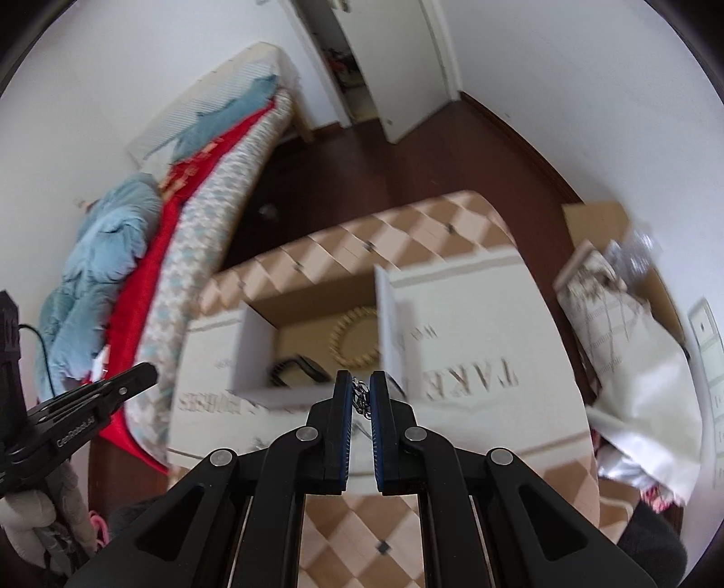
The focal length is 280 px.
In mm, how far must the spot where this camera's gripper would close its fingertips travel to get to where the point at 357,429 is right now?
176

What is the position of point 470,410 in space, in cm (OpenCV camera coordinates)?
(11.0, 10.1, 24.9)

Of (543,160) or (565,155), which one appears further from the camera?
(543,160)

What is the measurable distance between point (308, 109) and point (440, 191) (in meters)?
1.34

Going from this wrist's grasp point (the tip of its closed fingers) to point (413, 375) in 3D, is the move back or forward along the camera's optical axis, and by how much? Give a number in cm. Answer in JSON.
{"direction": "forward", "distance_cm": 16.0}

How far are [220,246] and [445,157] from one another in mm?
1139

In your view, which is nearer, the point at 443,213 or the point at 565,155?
the point at 443,213

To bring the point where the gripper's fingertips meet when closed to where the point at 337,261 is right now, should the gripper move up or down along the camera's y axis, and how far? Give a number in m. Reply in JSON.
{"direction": "up", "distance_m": 0.106}

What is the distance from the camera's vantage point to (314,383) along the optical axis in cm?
32.1

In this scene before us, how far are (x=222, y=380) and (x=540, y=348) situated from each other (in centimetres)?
42.4

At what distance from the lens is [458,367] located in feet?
0.91

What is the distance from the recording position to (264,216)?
141.0 cm

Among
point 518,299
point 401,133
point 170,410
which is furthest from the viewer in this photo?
point 401,133

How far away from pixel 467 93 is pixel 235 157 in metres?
1.65

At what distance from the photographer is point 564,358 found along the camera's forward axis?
0.774 ft

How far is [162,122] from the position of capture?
1432mm

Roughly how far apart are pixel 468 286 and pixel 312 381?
22.0 centimetres

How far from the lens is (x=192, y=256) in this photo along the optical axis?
0.62 meters

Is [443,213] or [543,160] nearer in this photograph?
[443,213]

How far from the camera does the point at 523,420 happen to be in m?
0.22

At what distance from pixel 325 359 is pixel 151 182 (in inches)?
53.68

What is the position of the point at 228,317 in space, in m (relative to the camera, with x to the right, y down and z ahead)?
(-0.225, 0.017, 0.441)

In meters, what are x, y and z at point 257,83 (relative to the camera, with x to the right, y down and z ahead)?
(-0.664, -1.458, 1.288)

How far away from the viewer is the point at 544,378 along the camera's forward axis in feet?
0.77

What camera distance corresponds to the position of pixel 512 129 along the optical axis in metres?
1.07

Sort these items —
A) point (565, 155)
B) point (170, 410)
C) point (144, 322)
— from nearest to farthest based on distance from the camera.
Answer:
1. point (170, 410)
2. point (144, 322)
3. point (565, 155)

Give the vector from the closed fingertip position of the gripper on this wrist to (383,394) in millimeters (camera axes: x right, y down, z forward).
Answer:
(8, -5, -30)
